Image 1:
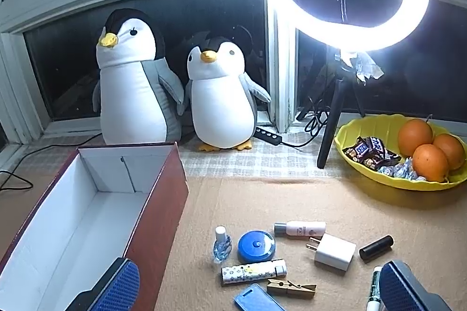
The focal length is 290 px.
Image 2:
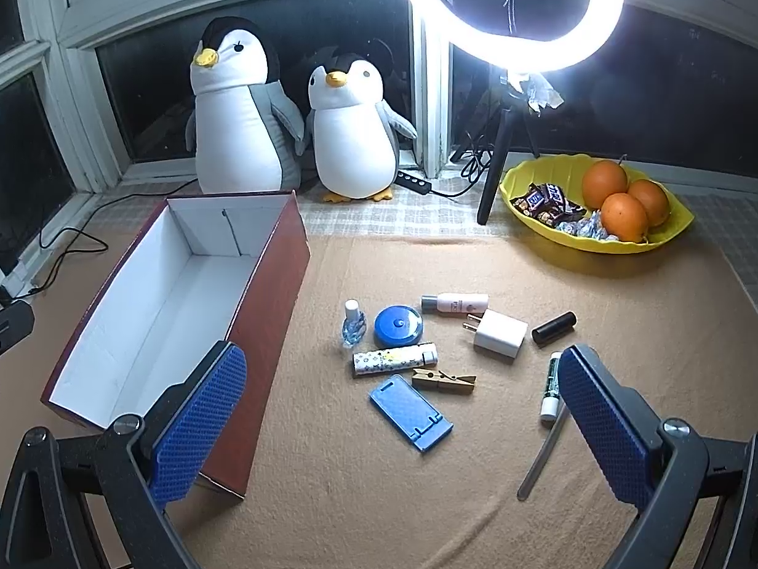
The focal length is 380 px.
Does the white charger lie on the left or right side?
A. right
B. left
A
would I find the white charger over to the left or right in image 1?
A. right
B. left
A
